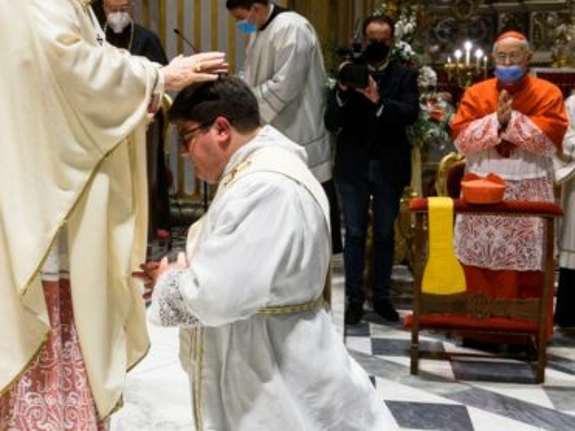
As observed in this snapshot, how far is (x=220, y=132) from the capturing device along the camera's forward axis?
3022mm

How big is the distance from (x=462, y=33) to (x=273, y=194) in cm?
1114

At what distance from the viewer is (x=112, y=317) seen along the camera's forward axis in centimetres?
318

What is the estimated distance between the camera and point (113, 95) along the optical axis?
10.0 ft

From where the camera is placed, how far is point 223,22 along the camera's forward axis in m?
9.02

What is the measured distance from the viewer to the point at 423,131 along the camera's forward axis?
7253mm

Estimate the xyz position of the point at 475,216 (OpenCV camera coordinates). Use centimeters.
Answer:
(93, 1, 555)

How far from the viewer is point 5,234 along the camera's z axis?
9.97 feet

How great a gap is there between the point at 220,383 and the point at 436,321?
2.75 metres

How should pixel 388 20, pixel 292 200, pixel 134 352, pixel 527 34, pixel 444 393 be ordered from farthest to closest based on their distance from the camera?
pixel 527 34 → pixel 388 20 → pixel 444 393 → pixel 134 352 → pixel 292 200

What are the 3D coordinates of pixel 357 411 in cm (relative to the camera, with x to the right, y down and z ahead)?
(19, 55, 300)

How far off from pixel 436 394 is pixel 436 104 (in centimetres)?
282

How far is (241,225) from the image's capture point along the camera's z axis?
288 cm

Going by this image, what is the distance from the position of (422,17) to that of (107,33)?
6.80 m

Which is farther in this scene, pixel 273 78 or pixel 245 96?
pixel 273 78

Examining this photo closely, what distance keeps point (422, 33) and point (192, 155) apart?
10.7m

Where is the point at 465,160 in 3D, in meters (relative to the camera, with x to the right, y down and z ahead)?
(0.97, -0.30, 6.08)

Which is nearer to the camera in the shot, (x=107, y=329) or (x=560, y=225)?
(x=107, y=329)

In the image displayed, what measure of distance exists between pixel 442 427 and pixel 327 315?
1.98 meters

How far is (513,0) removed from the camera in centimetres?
1364

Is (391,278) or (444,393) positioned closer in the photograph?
(444,393)

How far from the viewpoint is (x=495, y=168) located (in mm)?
5982

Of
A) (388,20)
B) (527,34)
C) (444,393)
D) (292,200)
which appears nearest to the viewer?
(292,200)
